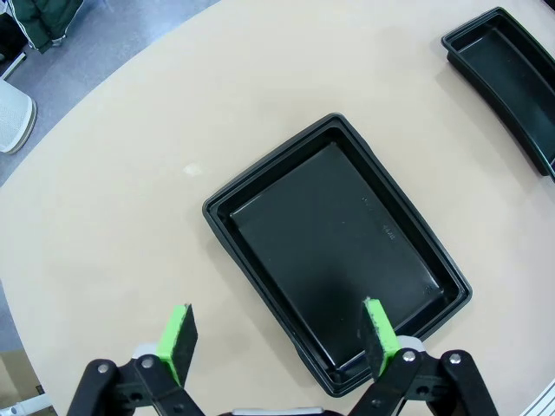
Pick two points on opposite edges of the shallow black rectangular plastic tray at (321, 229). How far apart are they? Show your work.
Physical span ≈ 13.4 cm
Opposite edges: (266, 304), (409, 201)
Span in pixels = √((409 − 266)² + (304 − 201)²) = 176 px
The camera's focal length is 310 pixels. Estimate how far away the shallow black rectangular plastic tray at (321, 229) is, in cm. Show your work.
Depth = focal length × physical span / span in pixels = 310 × 13.4 / 176 = 23.6 cm
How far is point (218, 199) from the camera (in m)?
0.247
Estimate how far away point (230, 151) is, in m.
0.285
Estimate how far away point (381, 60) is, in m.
0.284
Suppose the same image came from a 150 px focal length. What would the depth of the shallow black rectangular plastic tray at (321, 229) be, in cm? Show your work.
Depth = focal length × physical span / span in pixels = 150 × 13.4 / 176 = 11.4 cm
